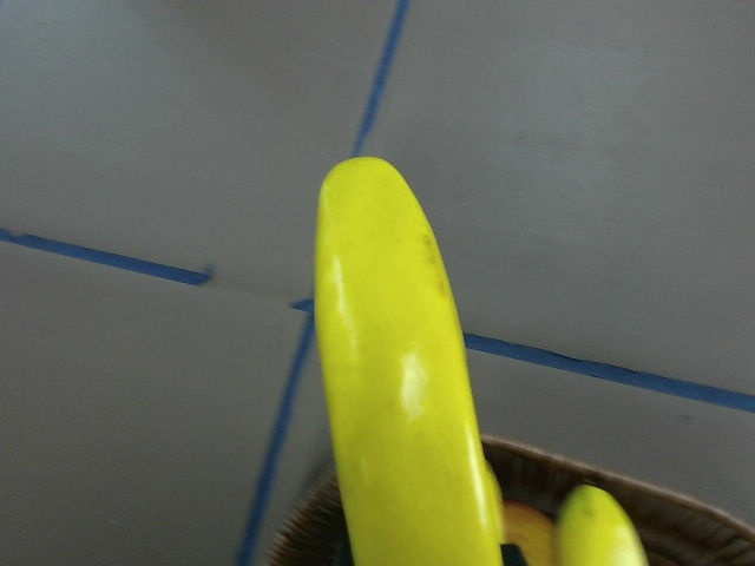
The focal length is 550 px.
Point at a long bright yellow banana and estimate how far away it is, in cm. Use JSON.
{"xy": [420, 506], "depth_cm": 11.9}
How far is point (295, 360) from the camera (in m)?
0.380
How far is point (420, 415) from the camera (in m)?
0.124
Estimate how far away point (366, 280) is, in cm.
14.1
